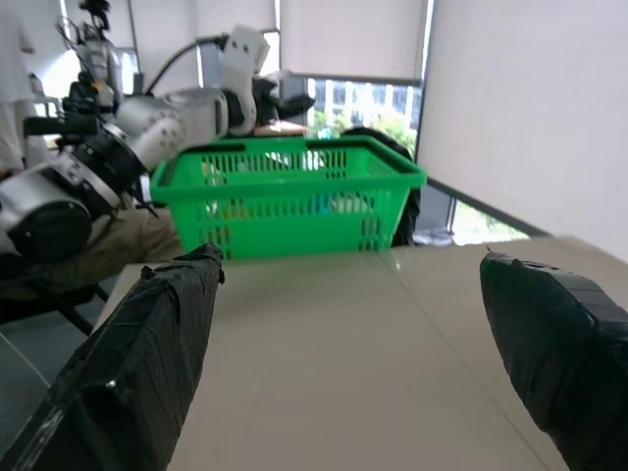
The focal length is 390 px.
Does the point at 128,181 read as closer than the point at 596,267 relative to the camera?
Yes

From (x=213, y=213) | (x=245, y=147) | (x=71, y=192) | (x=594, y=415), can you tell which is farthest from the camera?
(x=245, y=147)

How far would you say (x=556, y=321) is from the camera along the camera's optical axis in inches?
2.75

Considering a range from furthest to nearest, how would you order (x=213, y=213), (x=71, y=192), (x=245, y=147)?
(x=245, y=147), (x=213, y=213), (x=71, y=192)

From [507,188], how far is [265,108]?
2.205ft

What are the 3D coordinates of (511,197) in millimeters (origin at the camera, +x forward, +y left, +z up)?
(882, -464, 86)

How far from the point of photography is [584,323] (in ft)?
0.211

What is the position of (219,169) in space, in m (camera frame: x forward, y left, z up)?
(0.761, 0.176, 0.130)

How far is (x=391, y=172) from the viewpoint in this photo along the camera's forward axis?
64.8 centimetres

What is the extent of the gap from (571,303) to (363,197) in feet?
1.633

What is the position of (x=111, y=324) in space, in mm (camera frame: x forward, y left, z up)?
(63, 33, -15)

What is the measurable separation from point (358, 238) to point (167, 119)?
0.341 m

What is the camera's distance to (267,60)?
0.422 m

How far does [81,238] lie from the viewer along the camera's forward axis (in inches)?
13.34

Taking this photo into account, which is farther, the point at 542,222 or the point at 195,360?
the point at 542,222

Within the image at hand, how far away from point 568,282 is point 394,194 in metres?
0.505

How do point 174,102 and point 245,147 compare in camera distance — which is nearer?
point 174,102

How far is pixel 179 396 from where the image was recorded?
7.4 cm

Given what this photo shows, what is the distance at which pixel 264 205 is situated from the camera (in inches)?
20.60

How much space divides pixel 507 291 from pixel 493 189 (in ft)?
3.063

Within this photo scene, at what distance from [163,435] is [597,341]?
0.074m

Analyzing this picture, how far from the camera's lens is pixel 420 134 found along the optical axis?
3.804 ft

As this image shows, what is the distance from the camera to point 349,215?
1.889ft
